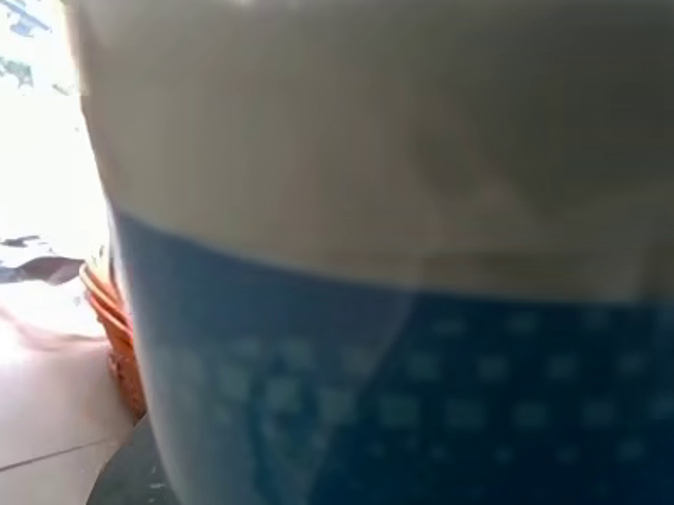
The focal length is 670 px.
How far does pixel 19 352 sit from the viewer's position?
381 millimetres

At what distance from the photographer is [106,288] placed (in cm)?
35.0

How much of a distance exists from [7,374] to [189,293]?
34.7 centimetres

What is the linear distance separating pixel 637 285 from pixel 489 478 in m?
0.02

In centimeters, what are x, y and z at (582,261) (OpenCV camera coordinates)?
(1.9, 0.1, 5.0)

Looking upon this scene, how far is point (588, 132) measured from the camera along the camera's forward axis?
4.8 cm

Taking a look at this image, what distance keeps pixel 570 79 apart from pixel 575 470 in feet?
0.10

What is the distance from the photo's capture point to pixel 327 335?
0.05 metres

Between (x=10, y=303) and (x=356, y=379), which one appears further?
(x=10, y=303)

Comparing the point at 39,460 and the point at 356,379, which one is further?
the point at 39,460

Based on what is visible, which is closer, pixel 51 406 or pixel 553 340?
pixel 553 340

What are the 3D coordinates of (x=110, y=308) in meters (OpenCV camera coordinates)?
(-0.115, 0.029, 0.339)

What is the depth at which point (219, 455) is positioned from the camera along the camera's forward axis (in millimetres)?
60

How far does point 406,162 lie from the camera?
1.96 inches

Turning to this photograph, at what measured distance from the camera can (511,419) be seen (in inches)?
2.04

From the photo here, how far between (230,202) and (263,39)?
0.01 metres

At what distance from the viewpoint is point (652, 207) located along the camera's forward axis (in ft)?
0.16
